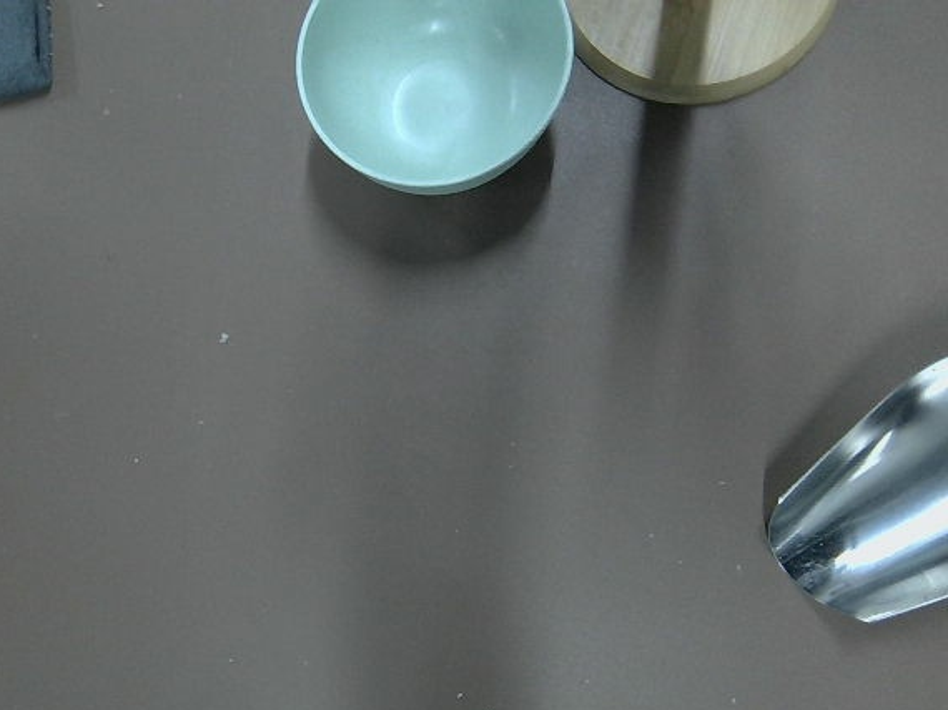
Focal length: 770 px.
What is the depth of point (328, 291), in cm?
42.4
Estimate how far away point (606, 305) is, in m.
0.40
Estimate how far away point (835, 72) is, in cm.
39.8
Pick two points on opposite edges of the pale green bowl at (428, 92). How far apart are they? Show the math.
Actual span: about 12.5 cm
Edge pixels: (301, 97), (561, 97)
Span in pixels = 561 - 301 = 260 px
